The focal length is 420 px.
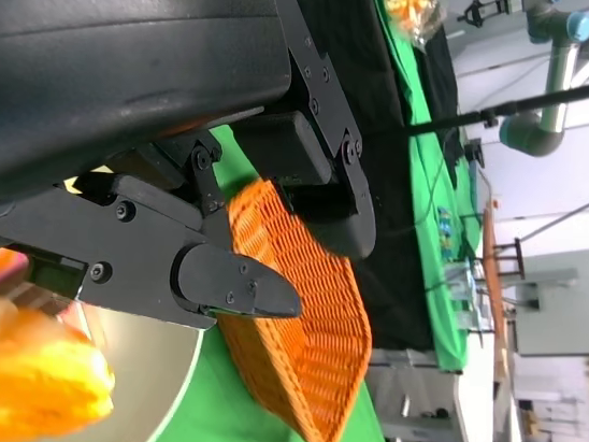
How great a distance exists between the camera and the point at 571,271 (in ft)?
4.700

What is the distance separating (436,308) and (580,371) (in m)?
4.444

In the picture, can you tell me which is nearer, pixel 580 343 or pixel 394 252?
pixel 394 252

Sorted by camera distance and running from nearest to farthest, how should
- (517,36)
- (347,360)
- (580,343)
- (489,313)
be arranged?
(347,360)
(489,313)
(580,343)
(517,36)

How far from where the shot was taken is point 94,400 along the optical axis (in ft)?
0.709

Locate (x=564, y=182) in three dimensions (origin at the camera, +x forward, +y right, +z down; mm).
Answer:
(1842, 1204, -172)

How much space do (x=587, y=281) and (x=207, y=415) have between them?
1.488m

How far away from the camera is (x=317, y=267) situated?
52.8 centimetres

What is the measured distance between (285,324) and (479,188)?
4.347 ft

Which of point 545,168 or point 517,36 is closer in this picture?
point 517,36

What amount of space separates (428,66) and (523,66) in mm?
888

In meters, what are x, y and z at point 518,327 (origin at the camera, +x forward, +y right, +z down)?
(1.422, 0.762, 0.362)

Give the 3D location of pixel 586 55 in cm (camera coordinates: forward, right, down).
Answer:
(136.9, 97.6, -55.4)

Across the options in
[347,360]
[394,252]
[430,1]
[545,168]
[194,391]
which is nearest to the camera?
[194,391]

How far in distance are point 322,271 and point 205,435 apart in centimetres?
22.4

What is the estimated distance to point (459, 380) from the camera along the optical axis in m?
1.218

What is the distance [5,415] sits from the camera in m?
0.203

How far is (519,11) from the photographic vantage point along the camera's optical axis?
1173 millimetres

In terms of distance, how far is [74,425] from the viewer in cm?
21.6

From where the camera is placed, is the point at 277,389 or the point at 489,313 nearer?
the point at 277,389

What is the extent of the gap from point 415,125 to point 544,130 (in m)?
0.749

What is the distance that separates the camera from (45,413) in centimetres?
20.9

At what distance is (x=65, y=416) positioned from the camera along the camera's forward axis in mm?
213
